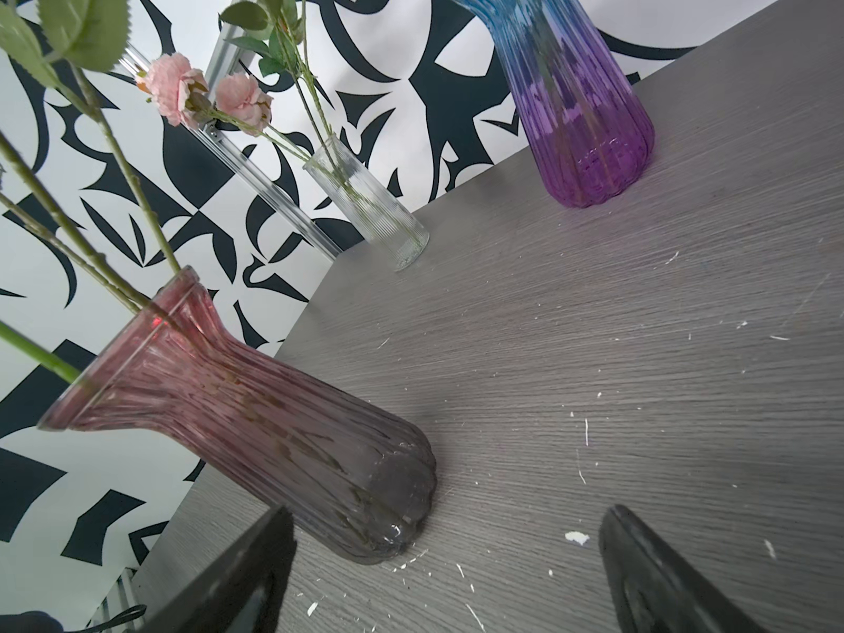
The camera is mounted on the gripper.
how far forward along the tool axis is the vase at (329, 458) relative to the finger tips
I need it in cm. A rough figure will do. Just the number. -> 10
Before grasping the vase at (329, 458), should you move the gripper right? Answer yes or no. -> No
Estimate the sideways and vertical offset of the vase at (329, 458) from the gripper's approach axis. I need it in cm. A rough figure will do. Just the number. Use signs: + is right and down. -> (-7, 8)
